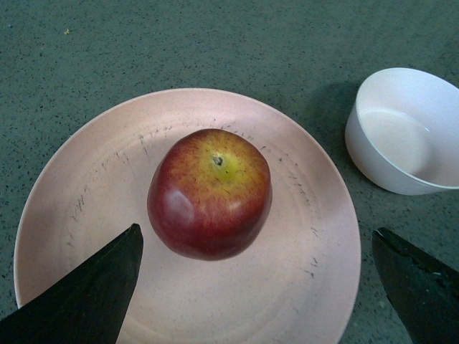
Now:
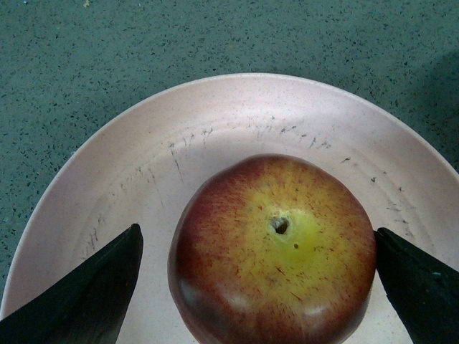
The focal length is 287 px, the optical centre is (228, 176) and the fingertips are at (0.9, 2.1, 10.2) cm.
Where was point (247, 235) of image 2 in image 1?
[200, 163]
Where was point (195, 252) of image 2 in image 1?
[170, 174]
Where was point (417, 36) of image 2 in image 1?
[309, 72]
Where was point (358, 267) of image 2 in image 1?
[258, 179]
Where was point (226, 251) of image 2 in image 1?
[189, 171]
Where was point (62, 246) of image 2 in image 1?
[57, 207]
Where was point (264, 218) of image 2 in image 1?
[209, 155]
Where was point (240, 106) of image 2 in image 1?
[191, 111]
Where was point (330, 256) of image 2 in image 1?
[244, 174]
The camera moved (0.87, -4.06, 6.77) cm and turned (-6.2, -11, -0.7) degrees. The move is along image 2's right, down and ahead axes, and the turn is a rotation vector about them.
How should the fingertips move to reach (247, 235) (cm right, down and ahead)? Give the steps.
Match in image 1: (200, 163)
Lens distortion: small
Corrected for the turn = (200, 163) rotated by (6.2, 11, 0.7) degrees = (256, 132)
Shift in y = 132 - 235 = -103 px
Pixels from centre = 132 - 176 = -44 px
Depth = (focal length * move down - pixels from centre * move ahead) / shift = (287 * (-4.06) - (-44) * 6.77) / (-103) = (-1165.22 - (-297.88)) / (-103) = -867.34 / (-103) = 8.4 cm
Right of the camera = (x - centre x) * depth / focal length = (247 - 228) * 8.4 / 287 = 0.6 cm
Down from the camera = (y - centre y) * depth / focal length = (235 - 176) * 8.4 / 287 = 1.7 cm
Offset = (right, down, depth) - fingertips = (0.6, 1.7, 8.4) - (0.9, 2.1, 10.2) = (-0.3, -0.4, -1.8) cm
Between the fingers? maybe
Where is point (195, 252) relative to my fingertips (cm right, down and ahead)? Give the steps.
Match in image 1: (170, 174)
Lens distortion: small
Corrected for the turn = (170, 174) rotated by (6.2, 11, 0.7) degrees = (226, 143)
Shift in y = 143 - 252 = -109 px
Pixels from centre = 143 - 176 = -33 px
Depth = (focal length * move down - pixels from centre * move ahead) / shift = (287 * (-4.06) - (-33) * 6.77) / (-109) = (-1165.22 - (-223.41)) / (-109) = -941.81 / (-109) = 8.6 cm
Right of the camera = (x - centre x) * depth / focal length = (195 - 228) * 8.6 / 287 = -1.0 cm
Down from the camera = (y - centre y) * depth / focal length = (252 - 176) * 8.6 / 287 = 2.3 cm
Offset = (right, down, depth) - fingertips = (-1.0, 2.3, 8.6) - (0.9, 2.1, 10.2) = (-1.9, 0.2, -1.6) cm
Between the fingers? yes
